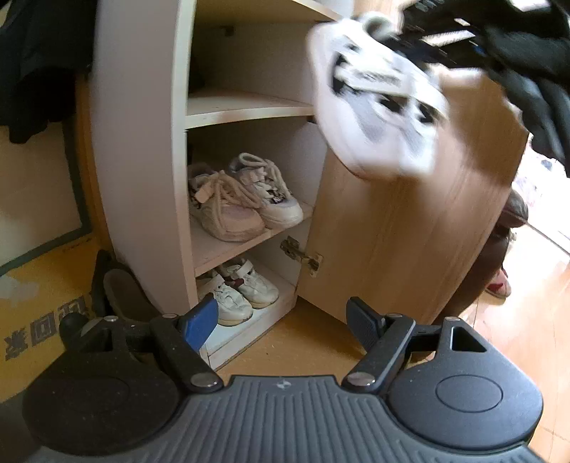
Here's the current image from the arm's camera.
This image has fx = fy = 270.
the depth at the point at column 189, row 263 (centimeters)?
around 31.2 centimeters
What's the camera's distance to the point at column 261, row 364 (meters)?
around 0.532 meters
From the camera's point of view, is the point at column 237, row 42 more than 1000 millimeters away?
no
